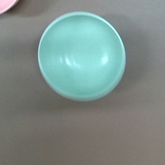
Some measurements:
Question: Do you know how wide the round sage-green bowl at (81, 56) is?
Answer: about 13.8 cm

